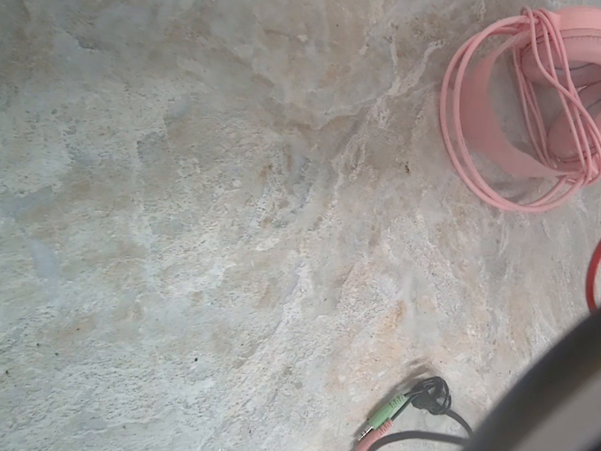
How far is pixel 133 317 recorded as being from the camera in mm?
294

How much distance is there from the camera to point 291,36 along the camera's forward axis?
0.350 metres

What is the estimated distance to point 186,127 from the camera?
317 mm

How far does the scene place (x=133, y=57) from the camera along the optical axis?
12.24 inches

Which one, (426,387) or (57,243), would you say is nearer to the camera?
(57,243)

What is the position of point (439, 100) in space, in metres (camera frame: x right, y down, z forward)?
(0.132, -0.111, 0.399)

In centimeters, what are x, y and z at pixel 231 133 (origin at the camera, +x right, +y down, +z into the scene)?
(-4.4, -5.9, 32.7)

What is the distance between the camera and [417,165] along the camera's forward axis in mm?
381

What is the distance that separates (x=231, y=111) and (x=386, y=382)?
227mm

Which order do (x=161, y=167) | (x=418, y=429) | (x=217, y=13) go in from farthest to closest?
1. (x=418, y=429)
2. (x=217, y=13)
3. (x=161, y=167)

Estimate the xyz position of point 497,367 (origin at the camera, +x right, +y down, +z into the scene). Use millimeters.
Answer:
(191, 130, 392)

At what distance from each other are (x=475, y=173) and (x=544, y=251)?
0.473ft

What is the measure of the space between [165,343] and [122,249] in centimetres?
5.9

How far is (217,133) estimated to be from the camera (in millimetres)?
324

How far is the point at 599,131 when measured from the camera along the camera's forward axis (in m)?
0.372

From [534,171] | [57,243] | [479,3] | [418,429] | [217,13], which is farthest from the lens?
[479,3]

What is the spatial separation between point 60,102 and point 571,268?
0.483 metres

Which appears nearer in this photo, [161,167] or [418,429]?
[161,167]

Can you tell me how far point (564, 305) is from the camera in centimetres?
43.8

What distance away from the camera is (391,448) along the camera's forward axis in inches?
13.52

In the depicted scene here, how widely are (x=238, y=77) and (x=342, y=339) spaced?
0.641 feet

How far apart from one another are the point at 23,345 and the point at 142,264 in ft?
0.219
